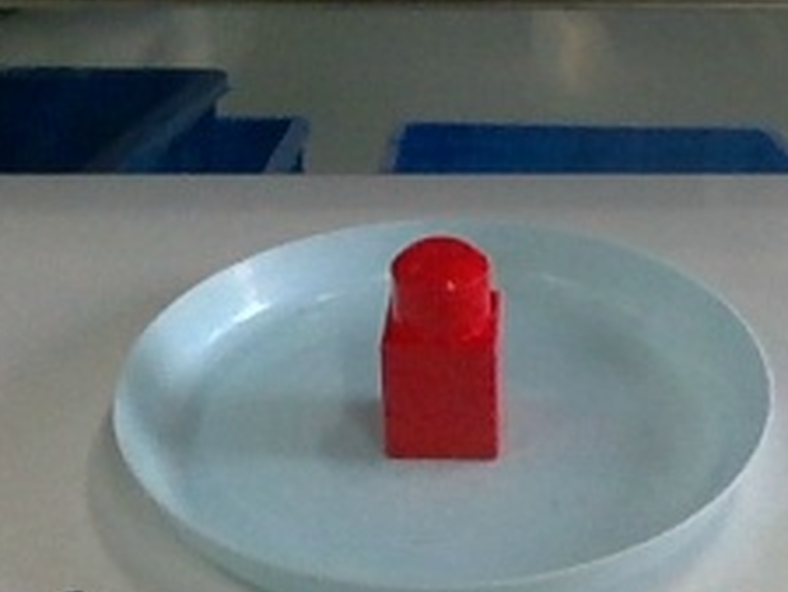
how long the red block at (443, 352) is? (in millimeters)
Roughly 63 millimeters at its longest.

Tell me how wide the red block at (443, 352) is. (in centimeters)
It's about 3.0 centimeters across.

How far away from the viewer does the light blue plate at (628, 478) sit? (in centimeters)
The depth is 38.7 centimeters.

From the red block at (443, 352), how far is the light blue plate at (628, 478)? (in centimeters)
Straight line: 6.3 centimeters.

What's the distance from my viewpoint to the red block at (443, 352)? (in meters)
Roughly 0.371 meters from the viewpoint.

